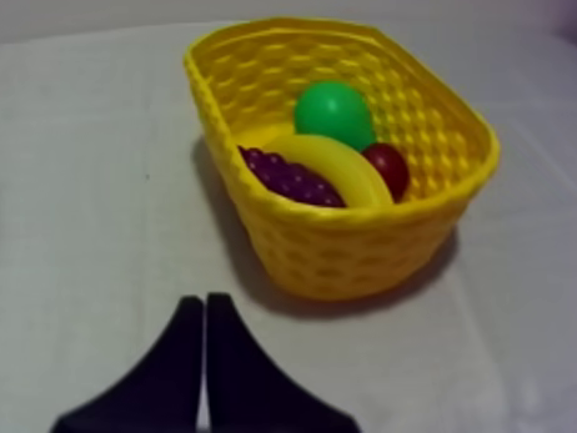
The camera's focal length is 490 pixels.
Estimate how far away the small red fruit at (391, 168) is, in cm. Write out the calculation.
Real size ≈ 4.3 cm
Edge pixels: (374, 143), (405, 189)
Size in the image = √((405 - 374)² + (189 - 143)²) = 55 px
Depth = focal length × real size / size in the image = 490 × 4.3 / 55 = 38.3 cm
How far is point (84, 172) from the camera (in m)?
0.400
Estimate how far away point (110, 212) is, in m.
0.367
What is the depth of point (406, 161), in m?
0.367
